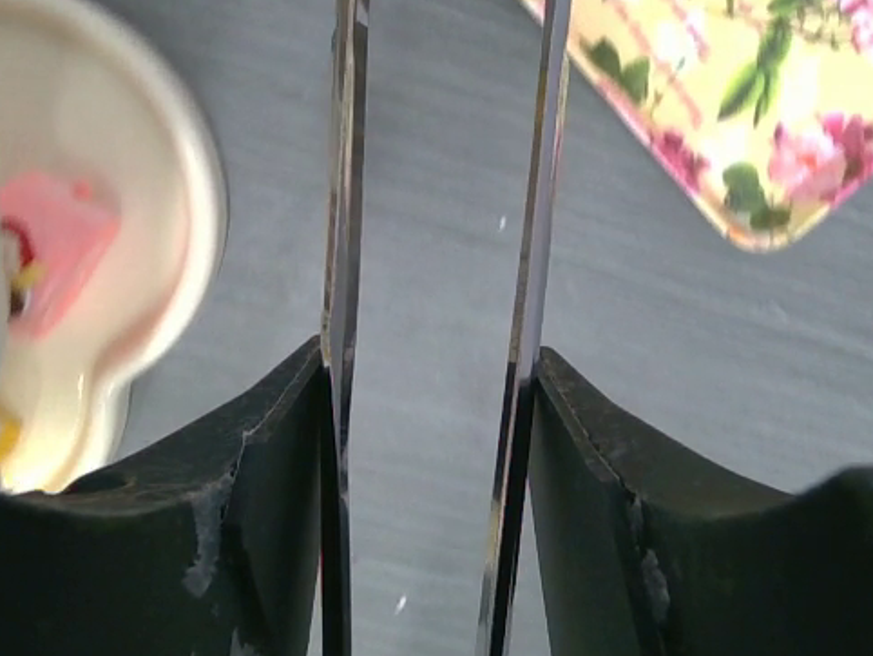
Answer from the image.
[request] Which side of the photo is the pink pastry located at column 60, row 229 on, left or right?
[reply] left
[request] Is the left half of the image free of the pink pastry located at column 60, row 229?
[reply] no
